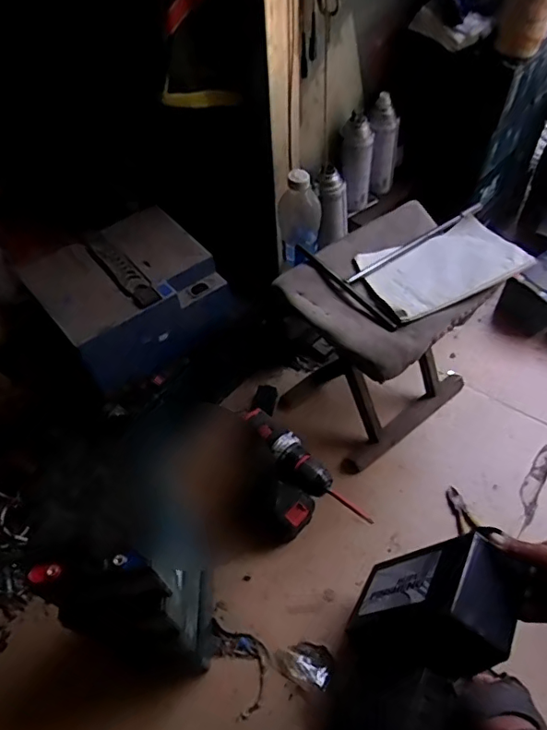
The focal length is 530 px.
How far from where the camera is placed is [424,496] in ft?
2.748

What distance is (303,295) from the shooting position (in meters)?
0.741

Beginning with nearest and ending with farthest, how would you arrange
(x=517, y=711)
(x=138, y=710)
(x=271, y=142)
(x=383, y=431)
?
(x=517, y=711)
(x=138, y=710)
(x=271, y=142)
(x=383, y=431)

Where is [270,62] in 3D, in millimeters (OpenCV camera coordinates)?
(-1, -382, 727)

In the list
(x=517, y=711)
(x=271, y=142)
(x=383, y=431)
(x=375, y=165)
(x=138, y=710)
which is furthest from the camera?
(x=375, y=165)

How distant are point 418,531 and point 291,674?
0.946 feet

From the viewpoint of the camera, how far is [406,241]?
813 mm

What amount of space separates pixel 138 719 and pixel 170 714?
0.043m

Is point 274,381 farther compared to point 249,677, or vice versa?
point 274,381

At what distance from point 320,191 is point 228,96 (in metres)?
0.220

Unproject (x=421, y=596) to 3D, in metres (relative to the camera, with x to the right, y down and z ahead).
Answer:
(0.163, 0.256, 0.550)

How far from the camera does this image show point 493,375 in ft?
3.206

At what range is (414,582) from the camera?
584 mm

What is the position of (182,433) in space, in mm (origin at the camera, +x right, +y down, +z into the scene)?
(-128, 98, 751)

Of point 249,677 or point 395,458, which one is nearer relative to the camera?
point 249,677

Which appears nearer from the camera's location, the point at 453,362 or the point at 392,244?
the point at 392,244

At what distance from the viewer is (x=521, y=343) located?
3.452ft

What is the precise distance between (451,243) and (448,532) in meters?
0.448

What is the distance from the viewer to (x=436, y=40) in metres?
0.895

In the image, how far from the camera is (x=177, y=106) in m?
0.746

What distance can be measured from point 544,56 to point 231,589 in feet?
3.445

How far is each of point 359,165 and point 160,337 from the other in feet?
1.522

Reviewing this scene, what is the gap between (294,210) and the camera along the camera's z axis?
82.4 cm
